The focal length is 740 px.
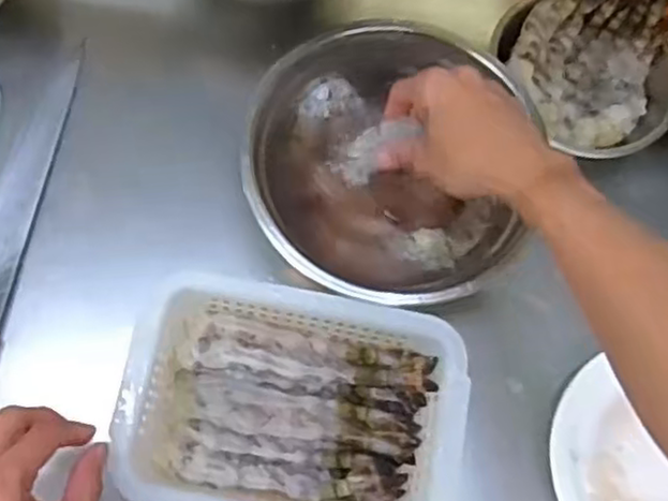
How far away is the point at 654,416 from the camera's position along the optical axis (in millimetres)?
386

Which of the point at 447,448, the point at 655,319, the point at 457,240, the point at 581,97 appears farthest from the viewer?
the point at 581,97

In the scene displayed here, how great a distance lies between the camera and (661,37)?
639 millimetres

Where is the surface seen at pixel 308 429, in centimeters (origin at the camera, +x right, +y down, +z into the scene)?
(-2.0, 13.2, 54.5)

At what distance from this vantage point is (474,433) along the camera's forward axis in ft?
1.960

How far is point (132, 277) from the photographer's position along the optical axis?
613 millimetres

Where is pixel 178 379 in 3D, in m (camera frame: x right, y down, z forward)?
(-0.116, 0.095, 0.539)

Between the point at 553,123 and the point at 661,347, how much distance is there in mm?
296

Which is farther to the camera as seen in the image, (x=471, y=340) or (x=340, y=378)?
(x=471, y=340)

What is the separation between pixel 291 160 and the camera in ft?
2.030

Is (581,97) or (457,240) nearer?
(457,240)

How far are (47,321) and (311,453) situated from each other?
234 mm

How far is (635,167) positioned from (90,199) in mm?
479

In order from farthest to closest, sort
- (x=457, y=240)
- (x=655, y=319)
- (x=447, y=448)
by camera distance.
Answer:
(x=457, y=240) → (x=447, y=448) → (x=655, y=319)

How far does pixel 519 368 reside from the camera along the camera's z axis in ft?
1.976

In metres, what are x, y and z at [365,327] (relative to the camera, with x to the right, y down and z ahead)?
(0.021, 0.056, 0.541)

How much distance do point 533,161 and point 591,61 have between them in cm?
24.3

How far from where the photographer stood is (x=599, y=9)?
0.636 meters

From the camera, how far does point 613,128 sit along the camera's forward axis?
2.087ft

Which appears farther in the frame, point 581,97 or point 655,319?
point 581,97

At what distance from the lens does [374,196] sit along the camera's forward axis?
61.3 centimetres

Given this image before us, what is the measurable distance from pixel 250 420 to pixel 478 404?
0.187 m

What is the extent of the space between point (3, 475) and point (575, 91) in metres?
0.533
